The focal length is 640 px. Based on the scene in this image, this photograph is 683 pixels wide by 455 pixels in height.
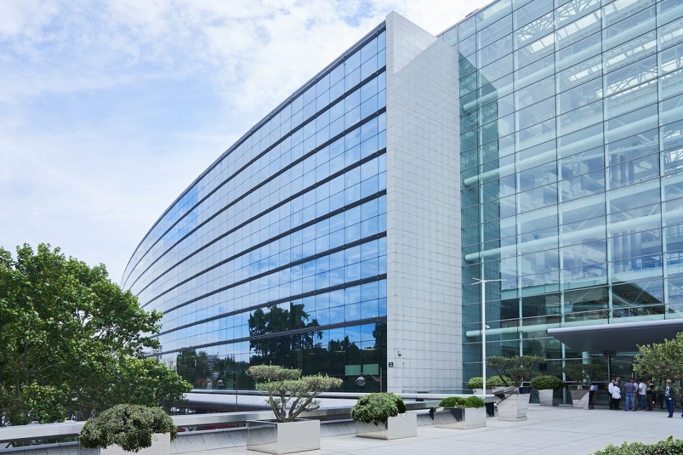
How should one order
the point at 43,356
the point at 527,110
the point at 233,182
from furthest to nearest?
the point at 233,182, the point at 527,110, the point at 43,356

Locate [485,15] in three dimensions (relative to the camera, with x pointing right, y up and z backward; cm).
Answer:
(1073, 1583, -4772)

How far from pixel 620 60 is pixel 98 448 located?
120 feet

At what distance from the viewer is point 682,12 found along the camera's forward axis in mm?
36438

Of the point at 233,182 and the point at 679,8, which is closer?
the point at 679,8

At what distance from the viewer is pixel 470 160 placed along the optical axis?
47406 mm

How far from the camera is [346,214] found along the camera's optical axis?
4853 cm

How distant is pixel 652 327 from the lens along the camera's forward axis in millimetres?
33219

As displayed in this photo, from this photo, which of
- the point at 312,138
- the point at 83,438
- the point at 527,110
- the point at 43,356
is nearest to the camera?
the point at 83,438

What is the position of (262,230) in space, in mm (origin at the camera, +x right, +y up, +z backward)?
(-7692, -340, -62500)

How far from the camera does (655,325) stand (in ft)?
108

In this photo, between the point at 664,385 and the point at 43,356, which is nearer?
the point at 664,385

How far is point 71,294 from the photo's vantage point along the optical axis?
32375 millimetres

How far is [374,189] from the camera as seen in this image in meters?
45.4

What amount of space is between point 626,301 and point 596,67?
1481cm

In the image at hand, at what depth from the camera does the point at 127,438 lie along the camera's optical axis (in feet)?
47.0

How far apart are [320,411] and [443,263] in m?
24.8

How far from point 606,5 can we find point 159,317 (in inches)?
1380

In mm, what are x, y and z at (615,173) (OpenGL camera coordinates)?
(16284, 3212, -38000)

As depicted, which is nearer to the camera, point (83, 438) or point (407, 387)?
point (83, 438)

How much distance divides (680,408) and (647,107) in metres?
16.9

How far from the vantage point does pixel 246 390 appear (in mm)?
62531

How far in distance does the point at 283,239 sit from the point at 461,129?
1910 cm
